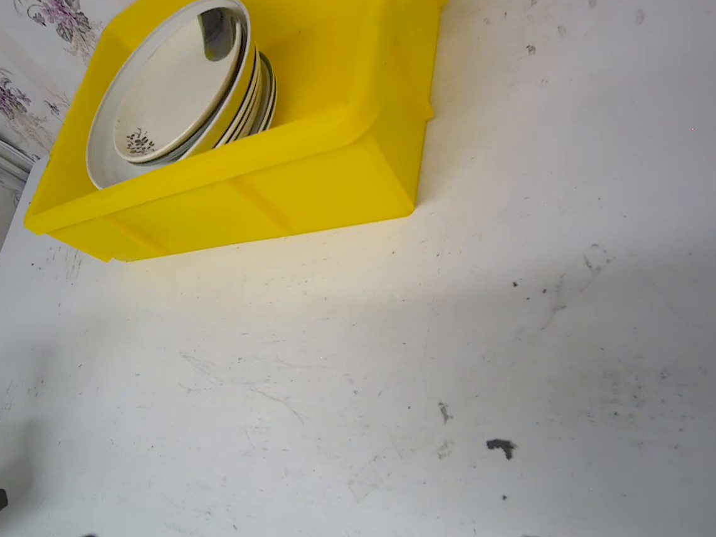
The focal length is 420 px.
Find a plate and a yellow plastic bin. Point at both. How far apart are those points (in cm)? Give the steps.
Plate: at (177, 90), depth ~ 38.4 cm
Yellow plastic bin: at (344, 6), depth ~ 37.3 cm
Offset across the image ~ 16.4 cm
Depth offset = 38.4 - 37.3 = 1.1 cm
Straight-line distance = sqrt(offset across the image**2 + depth offset**2) = sqrt(16.4**2 + 1.1**2) = 16.4 cm
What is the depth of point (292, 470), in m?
0.258
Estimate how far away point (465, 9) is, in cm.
30.7
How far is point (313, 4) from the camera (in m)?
0.377
